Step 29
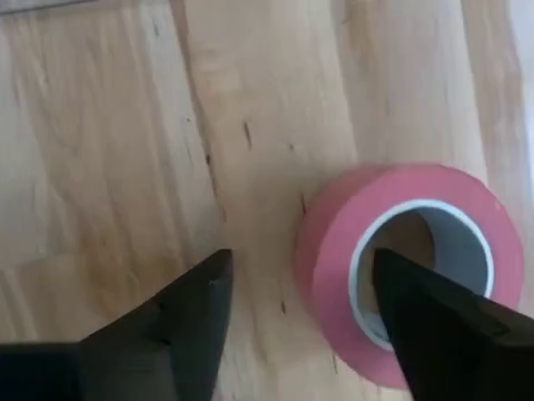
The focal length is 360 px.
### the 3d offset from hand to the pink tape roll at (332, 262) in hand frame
right 0.5 centimetres, up 1.1 centimetres, back 1.8 centimetres

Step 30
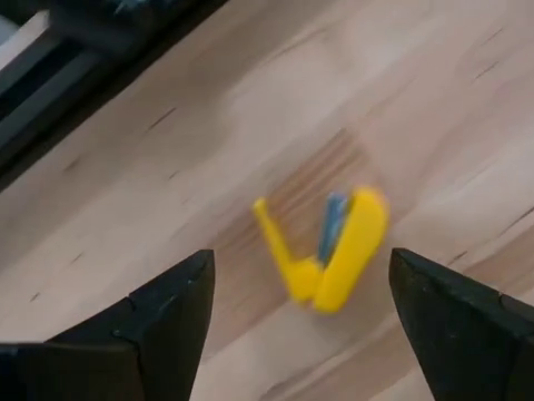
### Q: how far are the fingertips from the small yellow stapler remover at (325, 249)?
1.0 centimetres

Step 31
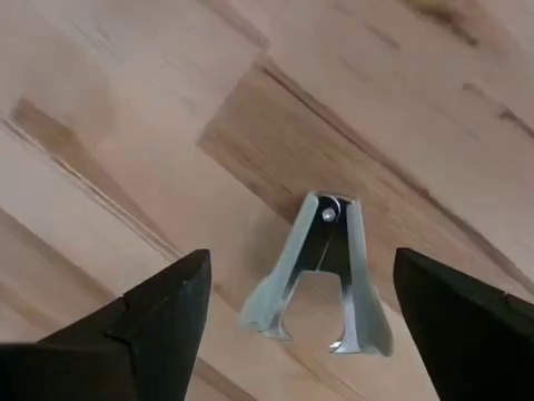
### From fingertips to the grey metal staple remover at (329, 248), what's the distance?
1.3 centimetres

